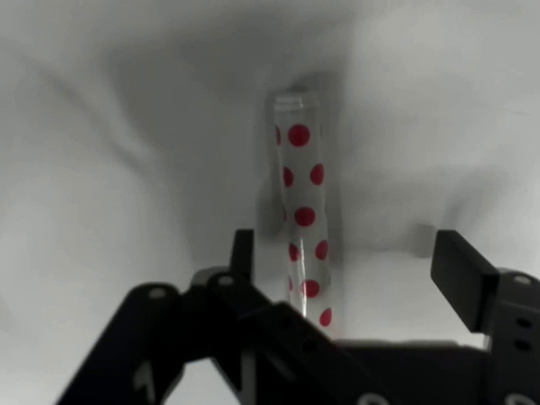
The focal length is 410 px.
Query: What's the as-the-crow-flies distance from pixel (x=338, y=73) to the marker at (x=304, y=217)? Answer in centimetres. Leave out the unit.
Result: 5.6
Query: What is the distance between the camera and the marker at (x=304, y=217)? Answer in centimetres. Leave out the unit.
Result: 16.3
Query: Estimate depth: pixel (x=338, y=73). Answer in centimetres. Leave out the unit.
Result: 15.6
